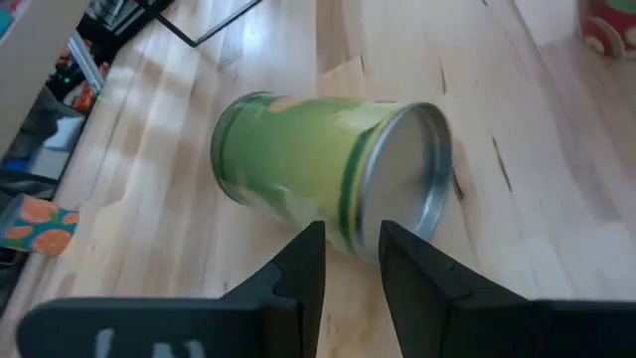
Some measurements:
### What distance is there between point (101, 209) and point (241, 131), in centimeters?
They're about 32.0 cm apart.

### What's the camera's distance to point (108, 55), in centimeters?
Roughly 64.8 cm from the viewpoint.

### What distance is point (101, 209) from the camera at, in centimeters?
The camera is 37.4 cm from point (101, 209).

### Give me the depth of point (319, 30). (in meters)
0.277 m, roughly.

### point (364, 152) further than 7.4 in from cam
no

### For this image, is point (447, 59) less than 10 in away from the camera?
yes

